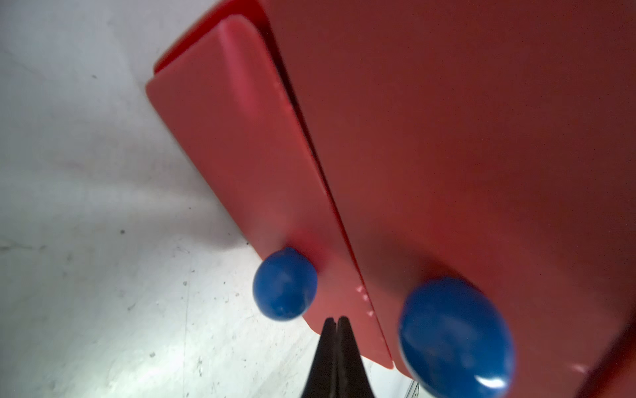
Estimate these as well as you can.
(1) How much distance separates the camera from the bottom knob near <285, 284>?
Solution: 97 mm
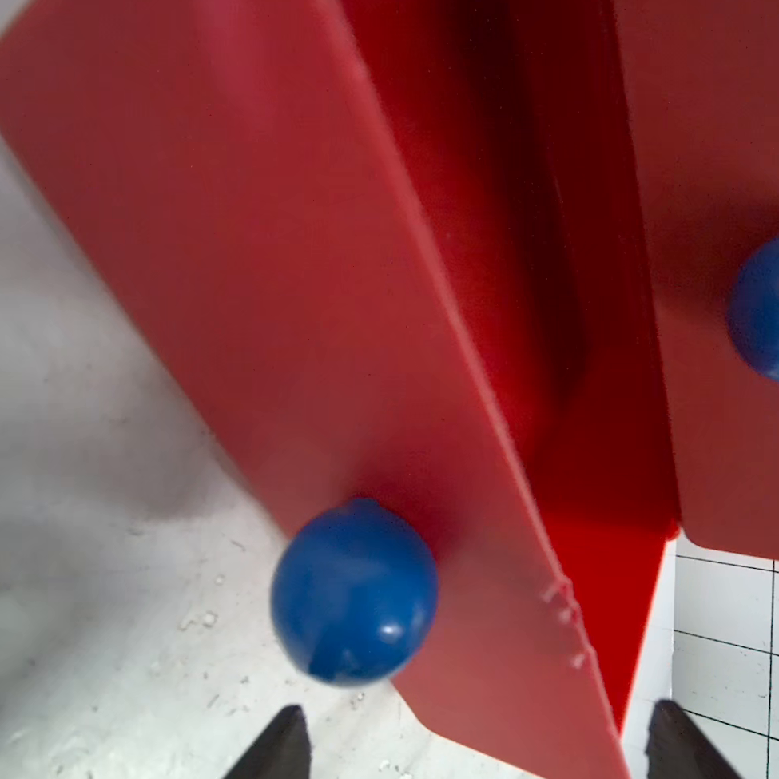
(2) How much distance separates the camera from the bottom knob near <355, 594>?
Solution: 90 mm
